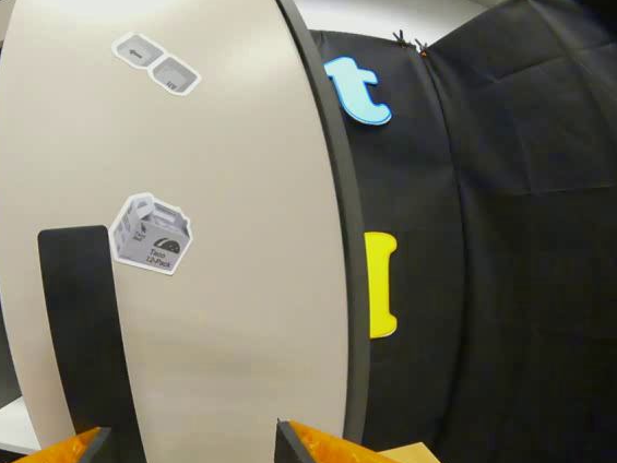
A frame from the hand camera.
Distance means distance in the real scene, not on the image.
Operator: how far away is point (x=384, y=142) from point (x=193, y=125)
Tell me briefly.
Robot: Around 851mm, point to point.
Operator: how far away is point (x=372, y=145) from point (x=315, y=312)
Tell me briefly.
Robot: Around 833mm, point to point.
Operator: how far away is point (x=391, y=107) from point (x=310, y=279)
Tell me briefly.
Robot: Around 944mm, point to point.
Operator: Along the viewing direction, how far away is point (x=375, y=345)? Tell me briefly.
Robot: Point (x=375, y=345) sits about 938mm away.
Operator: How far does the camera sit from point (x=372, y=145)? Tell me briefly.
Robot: 1001mm or so.
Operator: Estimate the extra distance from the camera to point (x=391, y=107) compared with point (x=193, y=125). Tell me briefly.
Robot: Roughly 786mm farther from the camera.
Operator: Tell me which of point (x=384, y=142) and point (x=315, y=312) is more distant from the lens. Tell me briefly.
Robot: Point (x=384, y=142), it's more distant.
